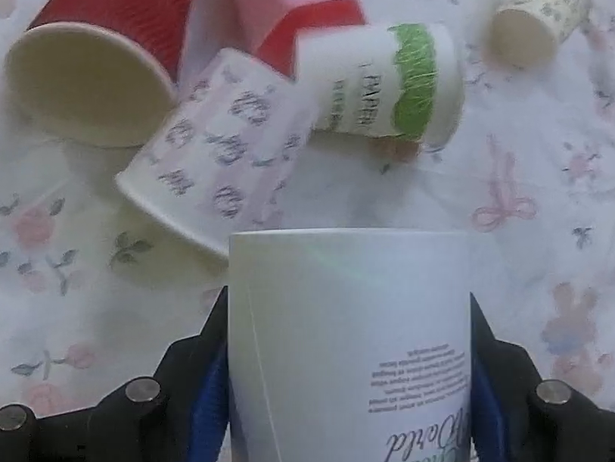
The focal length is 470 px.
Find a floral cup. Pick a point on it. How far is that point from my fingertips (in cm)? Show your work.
Where the fingertips would meet: pixel (345, 306), depth ≈ 13.1 cm
Floral cup: pixel (215, 160), depth ≈ 17.0 cm
Ahead = object depth - fingertip depth = 17.0 - 13.1 = 3.9 cm
Right of the fingertips ≈ -4.9 cm
Down from the fingertips ≈ -4.4 cm
Total distance = √(ahead² + right² + down²) = √(3.9² + (-4.9)² + (-4.4)²) = 7.7 cm
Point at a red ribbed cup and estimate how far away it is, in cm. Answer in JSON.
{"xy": [110, 17], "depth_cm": 16.4}
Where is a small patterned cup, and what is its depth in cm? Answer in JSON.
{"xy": [541, 9], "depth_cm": 29.5}
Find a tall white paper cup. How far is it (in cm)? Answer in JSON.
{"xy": [344, 418], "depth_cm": 7.2}
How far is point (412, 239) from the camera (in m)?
0.082
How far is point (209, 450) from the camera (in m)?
0.074
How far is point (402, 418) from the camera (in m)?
0.073
